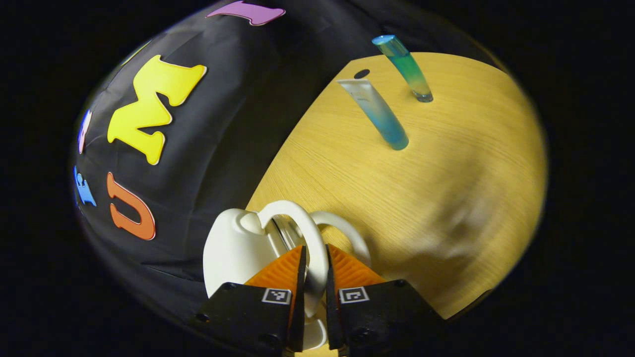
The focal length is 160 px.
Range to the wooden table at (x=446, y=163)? about 129 millimetres
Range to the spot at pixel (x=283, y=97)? about 349 millimetres
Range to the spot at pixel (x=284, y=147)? about 407 millimetres
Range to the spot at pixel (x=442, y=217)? about 116 millimetres
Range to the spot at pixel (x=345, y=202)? about 211 millimetres
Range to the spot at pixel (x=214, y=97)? about 255 millimetres
